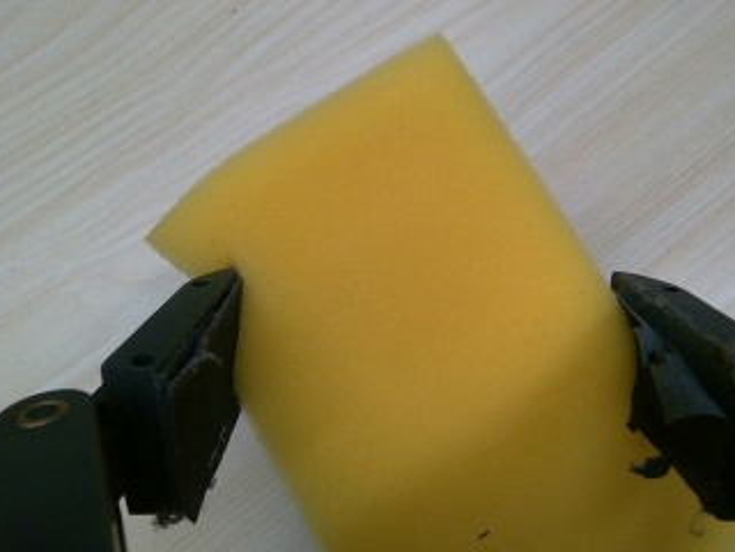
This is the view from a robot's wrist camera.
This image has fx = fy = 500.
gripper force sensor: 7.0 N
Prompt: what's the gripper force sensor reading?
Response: it's reading 7.0 N.

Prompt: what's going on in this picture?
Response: a black two-fingered gripper is squeezing a yellow sponge over a pale surface with a wood-grain pattern.

Prompt: What is the depth value of point (205, 219)? [inches] Tell me briefly.
Response: The depth is 4.3 inches.

Prompt: What's the camera depth reading for the sponge near (414, 332)? [inches] Tell me briefly.
Response: 3.7 inches or so.

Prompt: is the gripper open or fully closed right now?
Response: it's partly open, with its fingers held apart by what's between them.

Prompt: How far are the sponge near (414, 332) and point (614, 302) from each other? [inches] Tell me briefly.
Response: Estimated: 1.5 inches.

Prompt: What depth does the camera see point (428, 263) at? [inches] Tell me briefly.
Response: About 3.8 inches.

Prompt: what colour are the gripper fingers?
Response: they're black.

